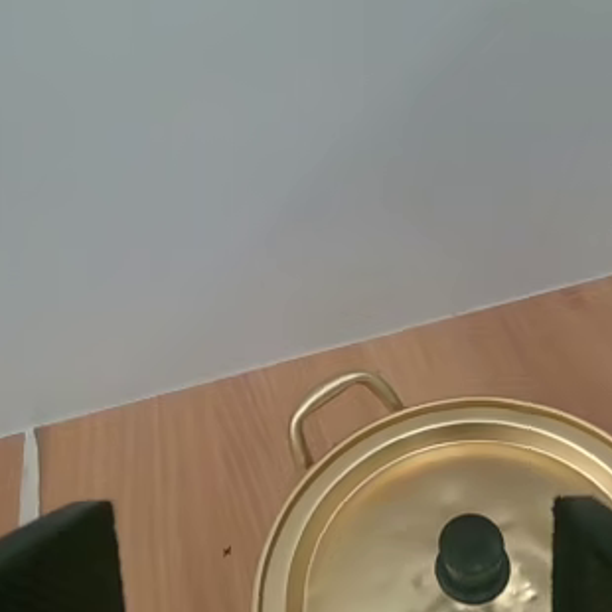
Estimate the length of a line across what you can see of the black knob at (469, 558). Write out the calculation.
Physical span: about 3.5 cm
Opposite edges: (459, 515), (481, 603)
Span in pixels = sqrt((481 - 459)^2 + (603 - 515)^2) = 91 px
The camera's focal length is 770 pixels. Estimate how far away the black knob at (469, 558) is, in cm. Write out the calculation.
Depth = focal length * physical span / span in pixels = 770 * 3.5 / 91 = 29.6 cm
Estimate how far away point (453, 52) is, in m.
0.35
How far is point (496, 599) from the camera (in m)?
0.28
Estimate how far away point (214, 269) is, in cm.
40.9
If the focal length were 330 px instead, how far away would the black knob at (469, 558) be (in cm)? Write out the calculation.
Depth = focal length * physical span / span in pixels = 330 * 3.5 / 91 = 12.7 cm
